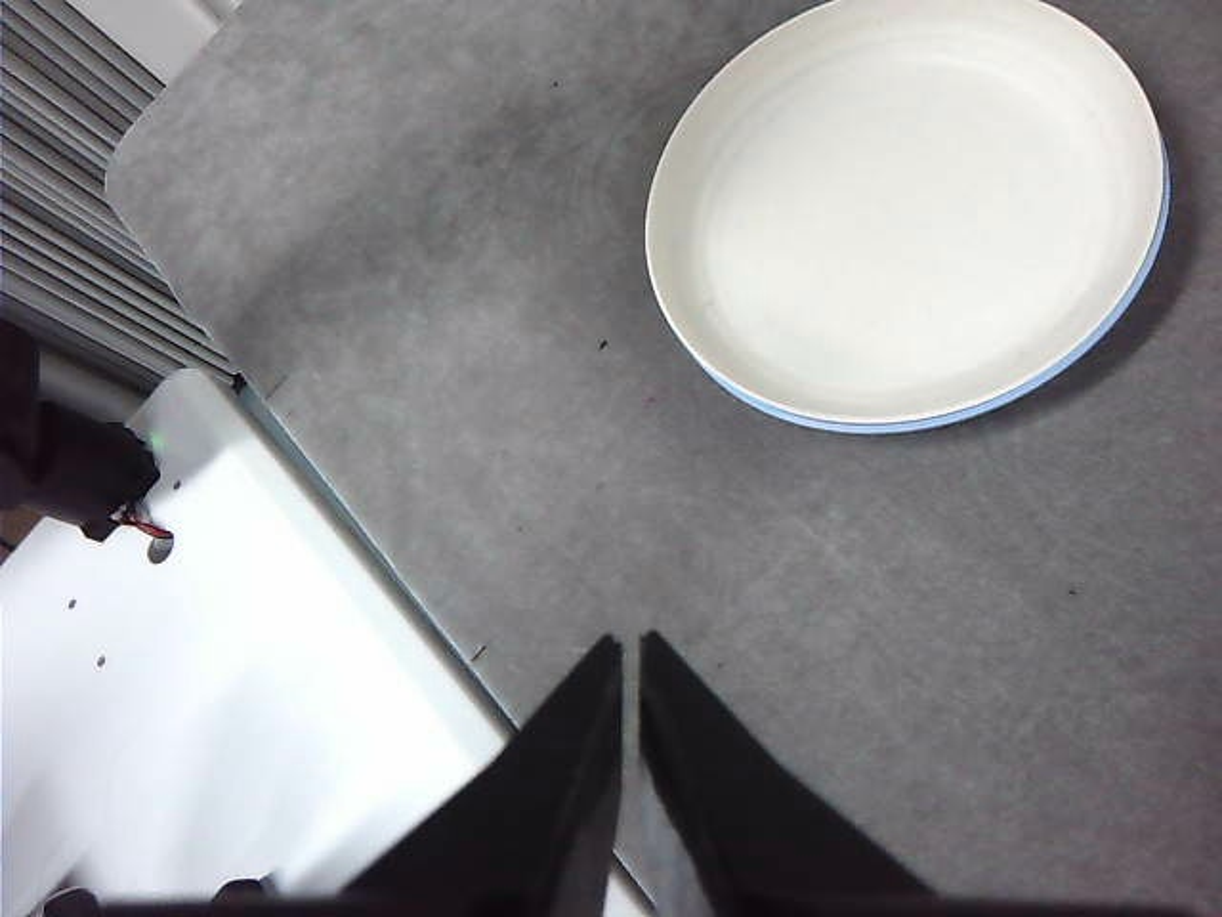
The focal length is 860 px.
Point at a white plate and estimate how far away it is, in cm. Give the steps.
Pixel: (902, 201)
Edges: (646, 217), (1165, 217)
Size in the image = 1165 - 646 = 519 px
True size: about 20.5 cm
Depth = focal length * true size / size in the image = 860 * 20.5 / 519 = 34.0 cm
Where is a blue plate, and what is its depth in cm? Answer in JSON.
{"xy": [1131, 287], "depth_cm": 30.5}
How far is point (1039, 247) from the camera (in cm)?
34.4
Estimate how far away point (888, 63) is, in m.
0.40
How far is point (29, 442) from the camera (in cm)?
44.0
